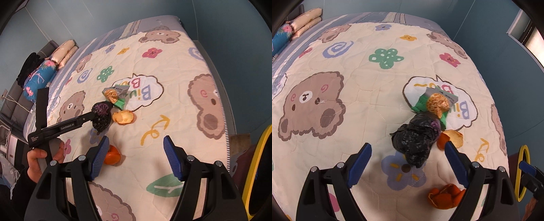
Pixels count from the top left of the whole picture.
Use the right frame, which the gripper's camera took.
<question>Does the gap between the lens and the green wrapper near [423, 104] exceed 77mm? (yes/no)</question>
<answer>yes</answer>
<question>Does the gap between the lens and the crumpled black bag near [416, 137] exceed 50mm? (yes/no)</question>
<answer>yes</answer>
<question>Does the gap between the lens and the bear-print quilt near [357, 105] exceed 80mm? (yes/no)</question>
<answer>yes</answer>
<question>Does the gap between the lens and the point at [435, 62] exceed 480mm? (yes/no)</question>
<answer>no</answer>
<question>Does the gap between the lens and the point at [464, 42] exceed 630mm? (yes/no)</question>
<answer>yes</answer>
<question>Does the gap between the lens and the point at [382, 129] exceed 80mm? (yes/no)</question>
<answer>yes</answer>
